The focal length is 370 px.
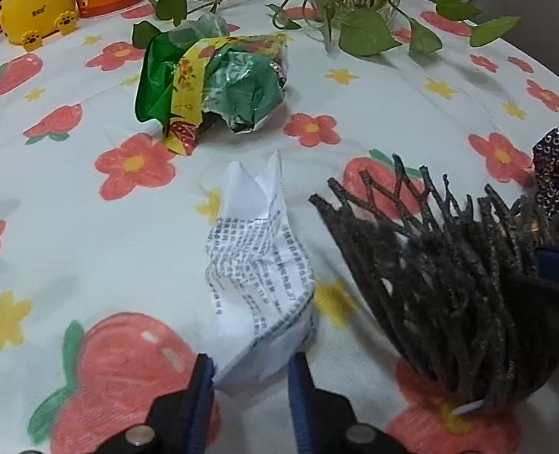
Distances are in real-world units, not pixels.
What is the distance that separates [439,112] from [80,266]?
0.25 m

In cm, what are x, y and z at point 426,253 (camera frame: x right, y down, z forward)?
(4.3, 0.7, 10.3)

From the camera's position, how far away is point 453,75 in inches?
11.39

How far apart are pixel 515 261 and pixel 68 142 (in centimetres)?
25.8

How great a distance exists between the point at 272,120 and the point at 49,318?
0.17 metres

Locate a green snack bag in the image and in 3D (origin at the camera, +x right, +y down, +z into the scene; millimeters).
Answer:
(213,84), at (-32, -74, 178)

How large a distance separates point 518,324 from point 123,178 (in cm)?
20.1

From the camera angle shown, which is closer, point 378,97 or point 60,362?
point 60,362

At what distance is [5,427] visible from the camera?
0.11 m

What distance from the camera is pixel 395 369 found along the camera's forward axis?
0.14 metres

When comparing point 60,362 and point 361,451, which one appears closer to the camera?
point 361,451

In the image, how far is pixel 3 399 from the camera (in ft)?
0.39

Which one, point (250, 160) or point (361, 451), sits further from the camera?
point (250, 160)

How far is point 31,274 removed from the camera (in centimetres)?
15.8

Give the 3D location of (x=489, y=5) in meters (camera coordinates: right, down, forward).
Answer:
(0.472, -0.512, 0.625)

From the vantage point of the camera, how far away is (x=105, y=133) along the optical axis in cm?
22.4

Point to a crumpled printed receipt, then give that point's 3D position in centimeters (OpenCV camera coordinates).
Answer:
(258,269), at (-0.8, 1.6, 13.8)

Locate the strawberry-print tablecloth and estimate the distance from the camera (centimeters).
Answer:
[19,256], 16.4 centimeters

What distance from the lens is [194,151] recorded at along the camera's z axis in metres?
0.21

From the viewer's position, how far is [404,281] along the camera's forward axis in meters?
0.10
